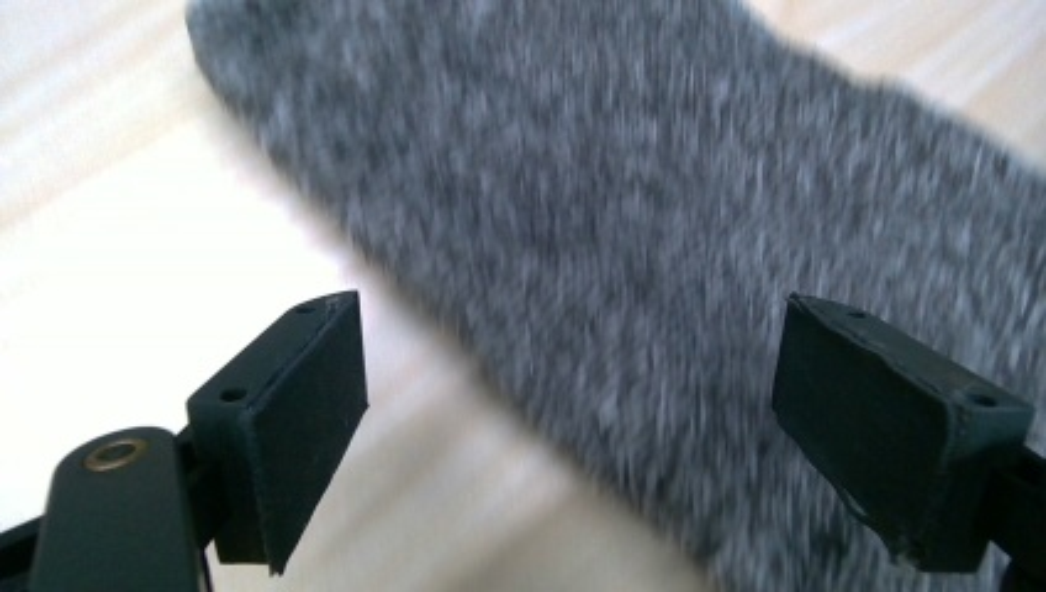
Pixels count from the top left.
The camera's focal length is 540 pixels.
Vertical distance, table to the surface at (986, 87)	0.0 centimetres
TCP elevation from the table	1.9 centimetres
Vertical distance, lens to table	12.6 centimetres
